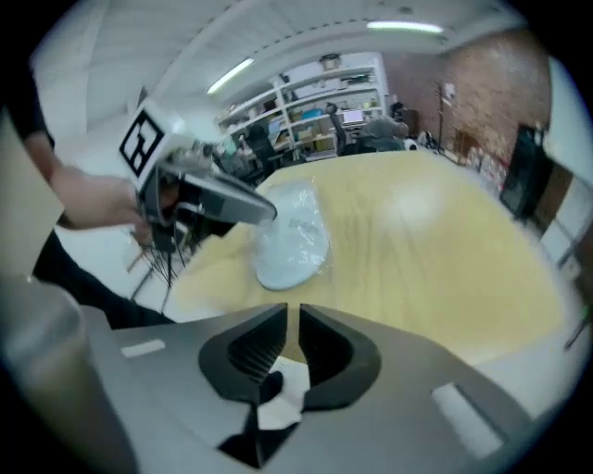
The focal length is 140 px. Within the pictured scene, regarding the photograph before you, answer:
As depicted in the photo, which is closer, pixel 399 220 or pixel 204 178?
pixel 204 178

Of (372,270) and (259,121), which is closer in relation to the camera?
(372,270)

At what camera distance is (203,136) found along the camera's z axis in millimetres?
2748

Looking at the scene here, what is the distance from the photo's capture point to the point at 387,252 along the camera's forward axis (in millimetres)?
149

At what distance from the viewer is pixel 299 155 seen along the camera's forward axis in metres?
3.111

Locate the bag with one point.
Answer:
(292,230)

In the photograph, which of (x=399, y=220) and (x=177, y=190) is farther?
(x=399, y=220)

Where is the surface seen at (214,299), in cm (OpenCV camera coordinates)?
(-11.7, 9.5, 17.7)

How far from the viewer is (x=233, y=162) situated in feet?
6.610

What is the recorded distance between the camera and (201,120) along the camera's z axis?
259.8 centimetres

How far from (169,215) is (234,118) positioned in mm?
4607

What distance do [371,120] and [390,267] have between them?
7.135 feet

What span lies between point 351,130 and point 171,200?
3119 mm

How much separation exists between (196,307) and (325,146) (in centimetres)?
421.4

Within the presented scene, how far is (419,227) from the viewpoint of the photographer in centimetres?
15.6

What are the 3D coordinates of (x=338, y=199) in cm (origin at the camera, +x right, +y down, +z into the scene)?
(8.8, -7.0, 26.7)

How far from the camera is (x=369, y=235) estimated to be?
0.177 meters

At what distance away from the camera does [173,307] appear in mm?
186
